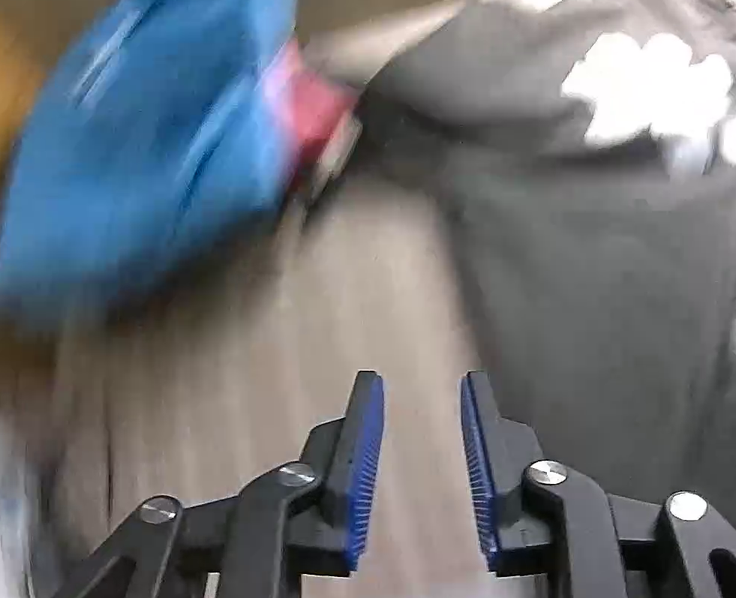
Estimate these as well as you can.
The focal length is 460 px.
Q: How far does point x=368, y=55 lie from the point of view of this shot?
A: Around 46.9 centimetres
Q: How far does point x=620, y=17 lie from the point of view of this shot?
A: Around 41.8 centimetres
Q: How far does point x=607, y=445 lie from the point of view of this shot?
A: Around 26.7 centimetres
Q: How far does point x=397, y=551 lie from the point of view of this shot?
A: Around 27.7 centimetres
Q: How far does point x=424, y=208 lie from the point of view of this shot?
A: Around 36.9 centimetres
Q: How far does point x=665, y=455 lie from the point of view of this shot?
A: Around 24.7 centimetres
